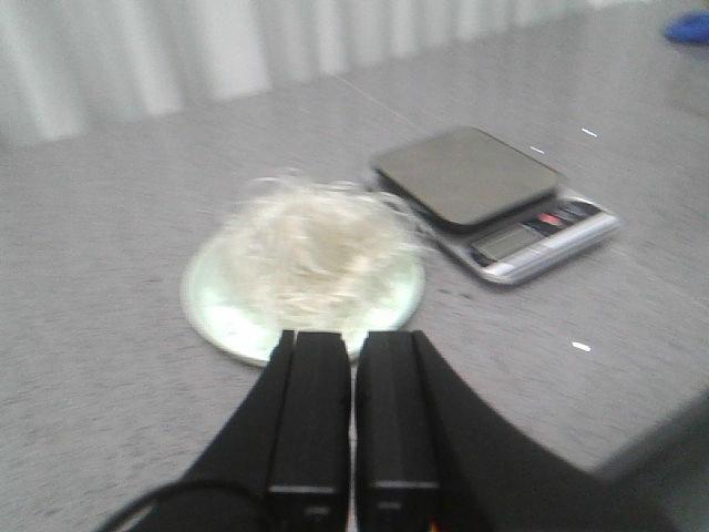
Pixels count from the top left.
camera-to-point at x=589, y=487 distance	0.07 meters
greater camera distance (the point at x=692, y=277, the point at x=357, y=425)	the point at x=692, y=277
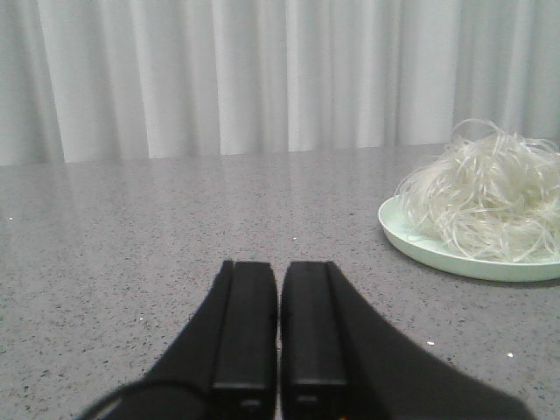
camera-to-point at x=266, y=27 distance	0.75 meters
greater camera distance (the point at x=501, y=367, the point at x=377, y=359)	the point at x=501, y=367
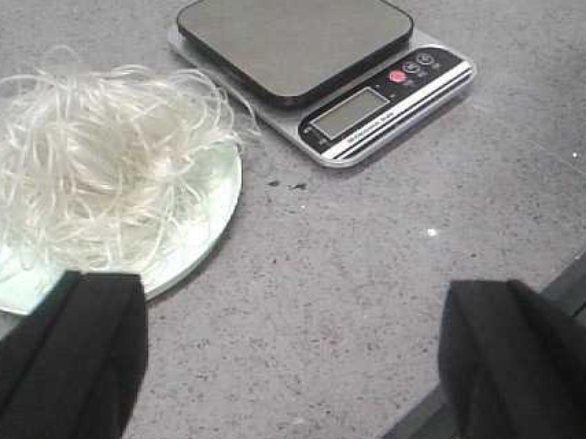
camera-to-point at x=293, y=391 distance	0.35 meters
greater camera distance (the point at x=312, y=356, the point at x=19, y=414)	the point at x=312, y=356
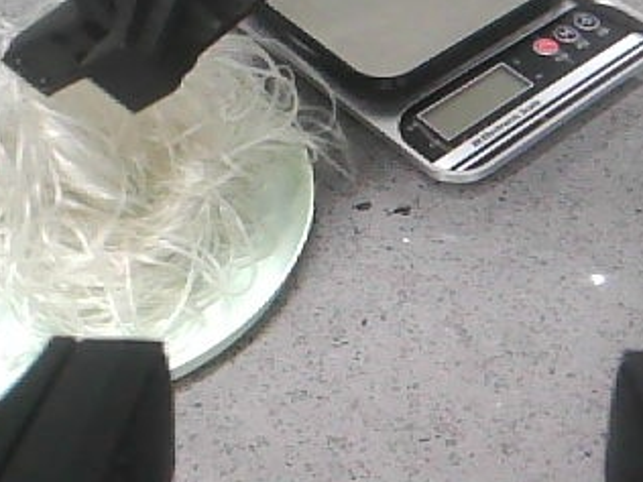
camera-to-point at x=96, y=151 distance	0.37 meters
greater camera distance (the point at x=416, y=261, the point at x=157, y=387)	the point at x=416, y=261
